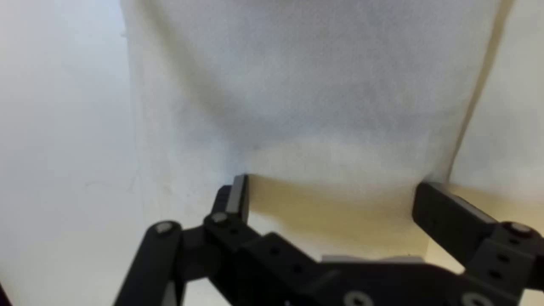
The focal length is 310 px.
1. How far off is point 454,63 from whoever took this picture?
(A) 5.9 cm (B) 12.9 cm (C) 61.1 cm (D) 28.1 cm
B
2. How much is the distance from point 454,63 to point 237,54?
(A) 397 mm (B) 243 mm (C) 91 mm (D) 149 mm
C
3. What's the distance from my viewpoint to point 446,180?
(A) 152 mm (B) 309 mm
A
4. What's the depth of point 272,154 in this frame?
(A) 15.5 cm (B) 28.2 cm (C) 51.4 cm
A
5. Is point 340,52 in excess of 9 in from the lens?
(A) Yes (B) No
B
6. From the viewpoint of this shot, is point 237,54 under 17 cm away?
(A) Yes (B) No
A
